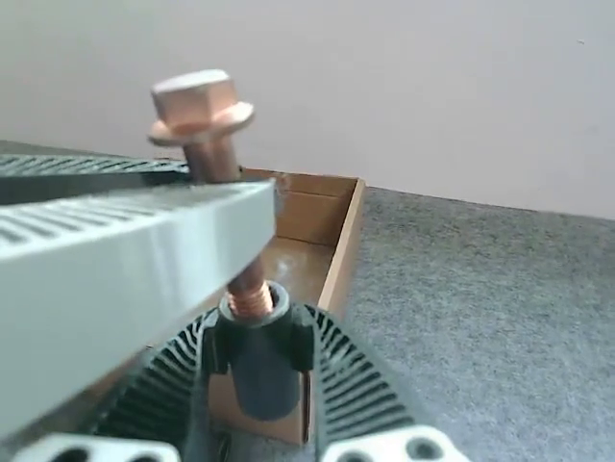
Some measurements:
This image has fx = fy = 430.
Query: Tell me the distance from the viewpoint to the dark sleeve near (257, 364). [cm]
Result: 10.6 centimeters
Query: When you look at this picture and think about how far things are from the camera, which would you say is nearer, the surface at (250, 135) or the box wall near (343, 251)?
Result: The box wall near (343, 251)
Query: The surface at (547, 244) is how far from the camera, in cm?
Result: 37.0 centimeters
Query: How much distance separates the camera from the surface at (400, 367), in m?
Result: 0.265 meters
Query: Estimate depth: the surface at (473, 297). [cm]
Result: 31.5 centimeters
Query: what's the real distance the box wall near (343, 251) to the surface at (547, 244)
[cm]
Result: 21.6 centimeters
